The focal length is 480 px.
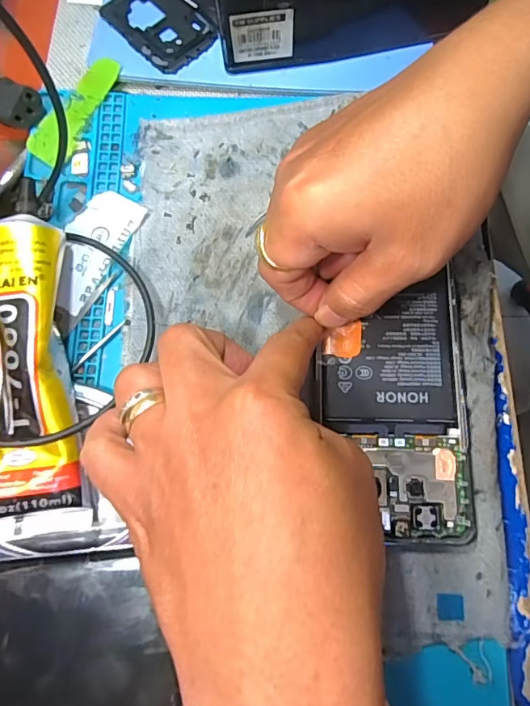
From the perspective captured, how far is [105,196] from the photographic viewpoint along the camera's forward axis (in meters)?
0.261

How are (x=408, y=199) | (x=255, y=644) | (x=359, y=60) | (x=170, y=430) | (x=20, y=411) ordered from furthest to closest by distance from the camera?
(x=359, y=60)
(x=20, y=411)
(x=170, y=430)
(x=408, y=199)
(x=255, y=644)

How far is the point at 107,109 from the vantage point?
264mm

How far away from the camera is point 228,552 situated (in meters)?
0.157

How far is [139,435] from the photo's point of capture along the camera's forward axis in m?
0.195

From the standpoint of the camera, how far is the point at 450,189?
0.163m

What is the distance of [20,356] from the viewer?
0.739ft

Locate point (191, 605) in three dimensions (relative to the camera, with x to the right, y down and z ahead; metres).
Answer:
(-0.021, 0.073, 0.164)

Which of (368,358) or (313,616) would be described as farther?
(368,358)

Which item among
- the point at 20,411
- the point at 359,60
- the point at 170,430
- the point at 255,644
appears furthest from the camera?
the point at 359,60

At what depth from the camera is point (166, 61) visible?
0.858ft

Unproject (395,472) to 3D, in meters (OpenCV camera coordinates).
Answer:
(0.064, 0.053, 0.239)

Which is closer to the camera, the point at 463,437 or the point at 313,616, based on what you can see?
the point at 313,616

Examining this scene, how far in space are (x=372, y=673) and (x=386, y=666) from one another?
0.348 ft

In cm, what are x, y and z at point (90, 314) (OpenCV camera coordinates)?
(-9.1, -2.5, 26.0)

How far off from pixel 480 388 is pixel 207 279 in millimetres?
153

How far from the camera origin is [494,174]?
0.163 m

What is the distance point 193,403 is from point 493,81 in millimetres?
160

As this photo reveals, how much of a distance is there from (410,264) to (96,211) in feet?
0.573

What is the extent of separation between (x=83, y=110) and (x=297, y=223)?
0.550ft

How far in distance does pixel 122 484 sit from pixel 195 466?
0.041m

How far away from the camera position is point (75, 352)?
259mm

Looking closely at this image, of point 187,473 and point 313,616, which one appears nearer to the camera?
point 313,616
